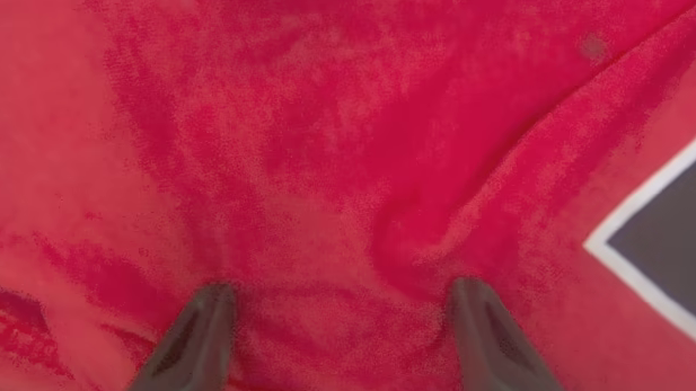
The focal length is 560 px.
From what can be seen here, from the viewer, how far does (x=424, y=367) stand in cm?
10.2

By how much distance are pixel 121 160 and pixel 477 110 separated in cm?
6.9

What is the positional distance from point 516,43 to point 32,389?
0.368 feet

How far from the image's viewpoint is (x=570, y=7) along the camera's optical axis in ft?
0.383

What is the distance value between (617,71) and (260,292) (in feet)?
0.273

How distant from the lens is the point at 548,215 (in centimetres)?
10.6

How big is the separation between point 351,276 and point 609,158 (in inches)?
2.17

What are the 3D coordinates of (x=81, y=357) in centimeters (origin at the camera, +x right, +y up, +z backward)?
(-4.7, -2.9, -9.6)

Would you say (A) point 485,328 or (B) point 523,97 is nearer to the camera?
(A) point 485,328

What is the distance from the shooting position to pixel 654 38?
11.3cm

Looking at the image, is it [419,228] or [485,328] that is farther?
[419,228]

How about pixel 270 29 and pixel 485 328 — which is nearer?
pixel 485 328

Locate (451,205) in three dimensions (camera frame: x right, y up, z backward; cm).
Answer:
(2.0, -0.2, -10.9)

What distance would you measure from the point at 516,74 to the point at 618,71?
2.0 centimetres

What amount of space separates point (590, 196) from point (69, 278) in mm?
98

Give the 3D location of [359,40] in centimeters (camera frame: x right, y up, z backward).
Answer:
(0.2, 3.0, -11.1)

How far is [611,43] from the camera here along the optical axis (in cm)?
11.5

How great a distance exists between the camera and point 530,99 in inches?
4.46

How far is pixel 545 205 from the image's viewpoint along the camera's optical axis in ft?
0.350

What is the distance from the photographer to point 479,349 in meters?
0.083

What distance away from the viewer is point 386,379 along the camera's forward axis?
101 millimetres
